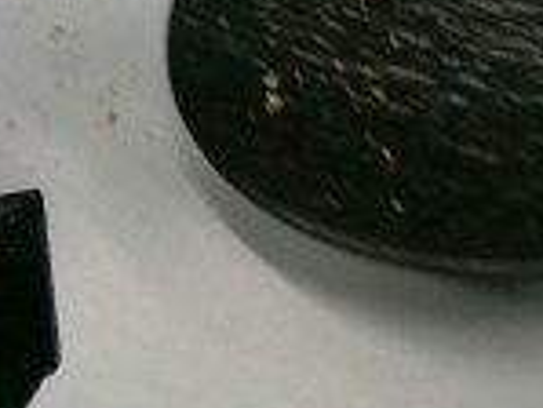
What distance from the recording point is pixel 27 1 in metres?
0.307

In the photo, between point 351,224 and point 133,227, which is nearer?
point 351,224

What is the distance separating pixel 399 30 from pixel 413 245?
0.080 metres

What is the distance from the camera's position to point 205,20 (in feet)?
0.759

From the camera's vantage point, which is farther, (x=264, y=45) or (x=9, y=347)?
(x=264, y=45)

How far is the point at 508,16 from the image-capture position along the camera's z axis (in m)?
0.207

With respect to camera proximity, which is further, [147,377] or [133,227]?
[133,227]

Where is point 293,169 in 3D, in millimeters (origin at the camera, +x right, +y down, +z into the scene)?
(6, -8, 189)

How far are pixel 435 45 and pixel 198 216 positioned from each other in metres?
0.079

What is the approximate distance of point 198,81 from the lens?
215 millimetres

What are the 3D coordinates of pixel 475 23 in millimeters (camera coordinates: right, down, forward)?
(56, -49, 209)

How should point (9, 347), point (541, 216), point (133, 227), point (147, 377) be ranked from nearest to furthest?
point (9, 347) < point (541, 216) < point (147, 377) < point (133, 227)

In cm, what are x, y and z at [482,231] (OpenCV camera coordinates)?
(4.3, 0.6, 16.0)

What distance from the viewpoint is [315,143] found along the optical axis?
195 mm

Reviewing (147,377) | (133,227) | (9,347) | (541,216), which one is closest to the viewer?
(9,347)

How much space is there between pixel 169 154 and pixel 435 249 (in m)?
0.100

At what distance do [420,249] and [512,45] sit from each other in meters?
0.072

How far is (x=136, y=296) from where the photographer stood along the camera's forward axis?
0.682ft

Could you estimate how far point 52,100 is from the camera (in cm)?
26.7

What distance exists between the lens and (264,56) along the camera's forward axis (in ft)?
0.724

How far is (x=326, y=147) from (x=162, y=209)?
54mm

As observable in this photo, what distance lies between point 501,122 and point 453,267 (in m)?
0.048

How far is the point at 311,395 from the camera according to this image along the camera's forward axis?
0.577 ft
